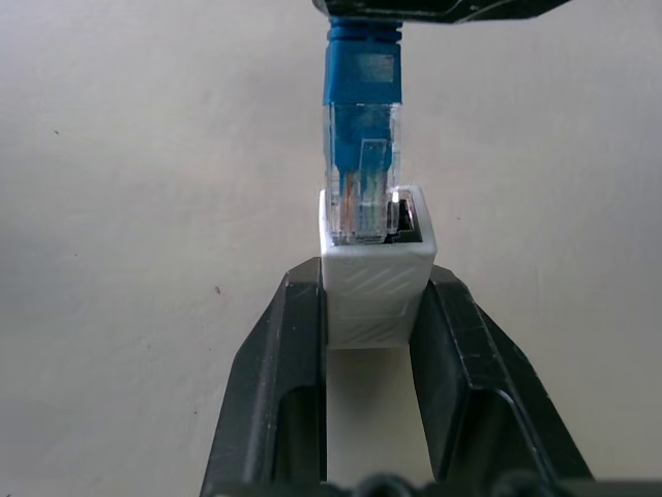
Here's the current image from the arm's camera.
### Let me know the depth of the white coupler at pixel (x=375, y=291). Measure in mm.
79 millimeters

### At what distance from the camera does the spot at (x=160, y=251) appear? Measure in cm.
11 centimeters

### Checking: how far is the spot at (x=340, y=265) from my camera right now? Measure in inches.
3 inches

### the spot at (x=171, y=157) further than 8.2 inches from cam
No

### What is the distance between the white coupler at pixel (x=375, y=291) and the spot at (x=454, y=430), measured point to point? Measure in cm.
3 centimeters

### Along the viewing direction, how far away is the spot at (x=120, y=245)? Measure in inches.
4 inches

